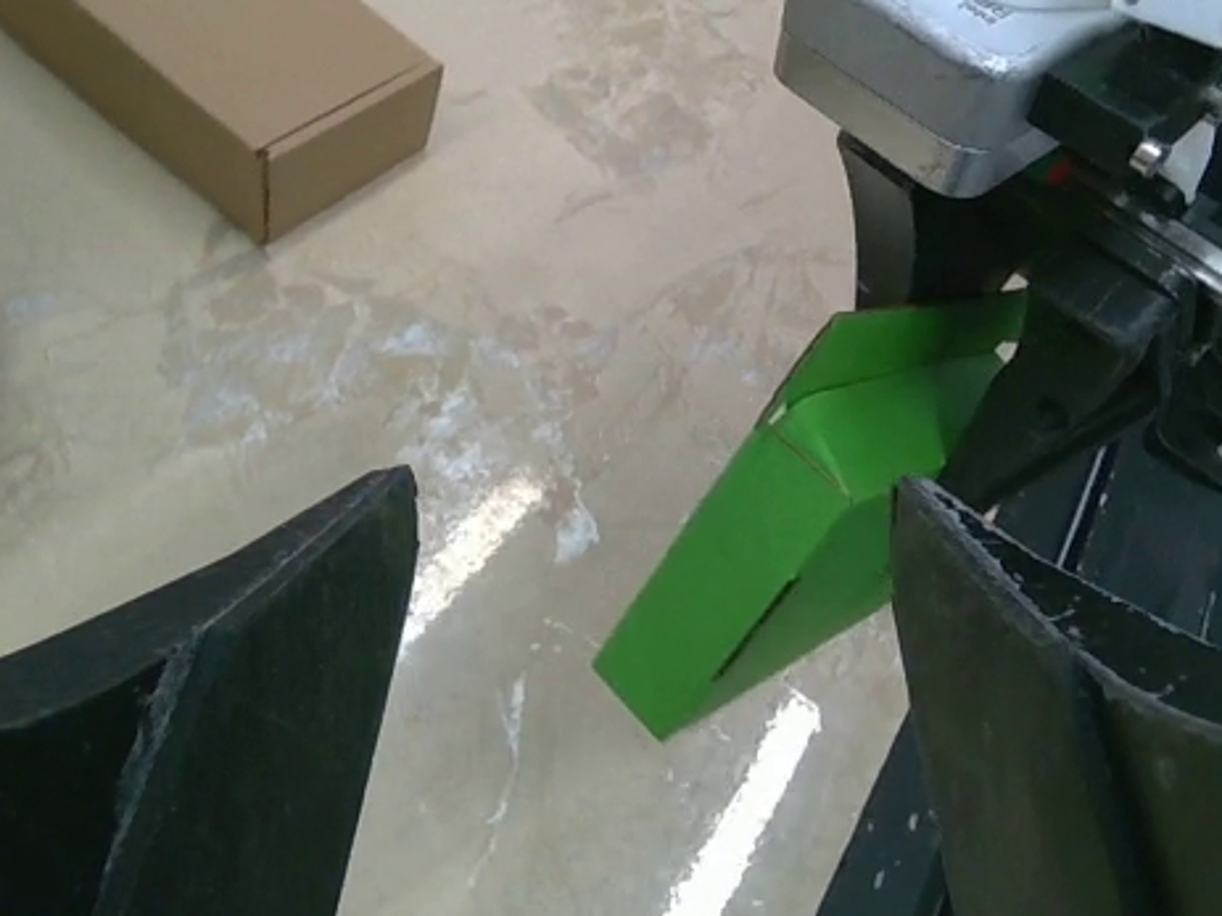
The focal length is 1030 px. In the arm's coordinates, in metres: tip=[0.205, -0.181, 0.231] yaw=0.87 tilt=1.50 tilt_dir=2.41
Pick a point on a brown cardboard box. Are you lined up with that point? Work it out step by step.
Brown cardboard box: pixel (204, 38)
Spot straight below the gripper: (462, 822)
Offset right in the picture ≈ -0.139 m
Offset up in the picture ≈ 0.256 m
Picture right, in the arm's axes = (cos(yaw), sin(yaw)) = (cos(0.87), sin(0.87)) = (0.645, 0.764)
Picture up, in the arm's axes = (-sin(yaw), cos(yaw)) = (-0.764, 0.645)
Move = offset right · picture right + offset up · picture up = -0.139 · (0.645, 0.764) + 0.256 · (-0.764, 0.645) = (-0.285, 0.059) m
New position = tip + move = (0.205, -0.181) + (-0.285, 0.059) = (-0.080, -0.122) m
Distance to move = √((-0.285)² + 0.059²) = 0.291 m
Lined up (within 0.02 m)? 0.291 ≥ 0.02, so no
